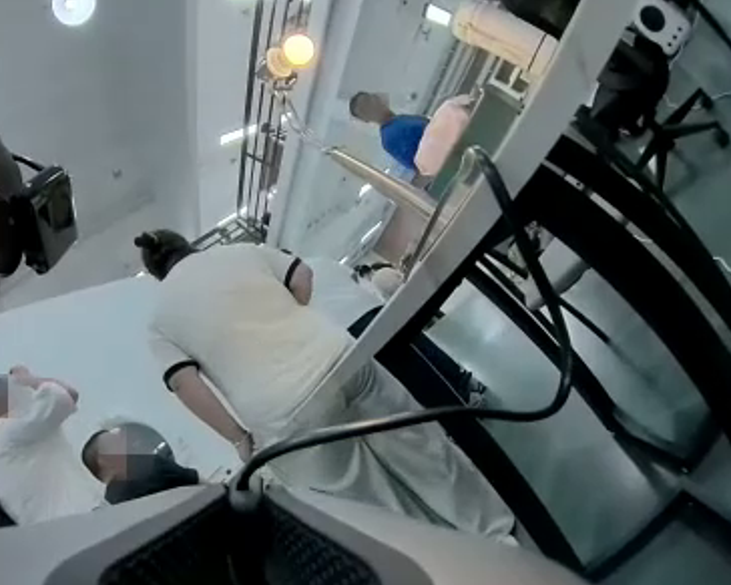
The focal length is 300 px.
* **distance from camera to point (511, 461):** 0.5 m
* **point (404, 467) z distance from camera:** 0.8 m
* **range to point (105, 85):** 2.9 m
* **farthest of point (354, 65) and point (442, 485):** Point (354, 65)
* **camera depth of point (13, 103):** 1.8 m
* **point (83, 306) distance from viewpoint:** 1.5 m
